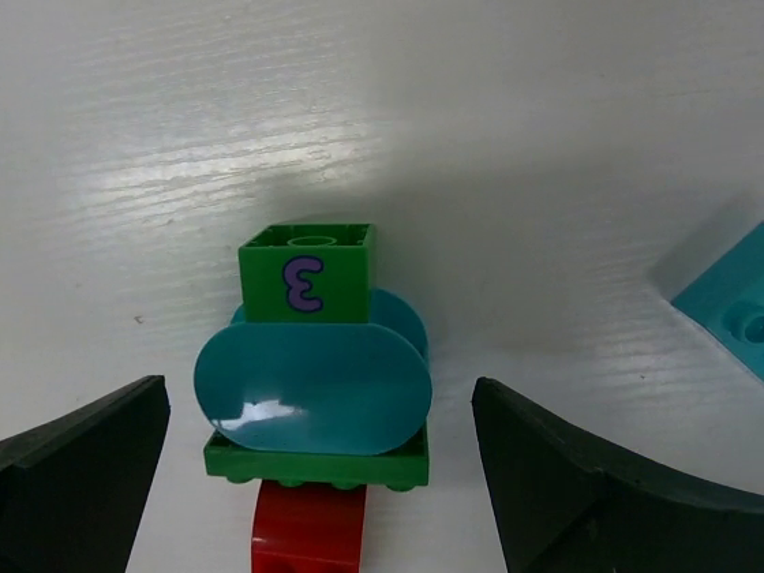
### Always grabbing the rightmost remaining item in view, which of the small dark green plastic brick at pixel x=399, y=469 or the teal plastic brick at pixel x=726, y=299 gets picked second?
the small dark green plastic brick

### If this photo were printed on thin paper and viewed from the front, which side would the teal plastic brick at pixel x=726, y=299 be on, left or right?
right

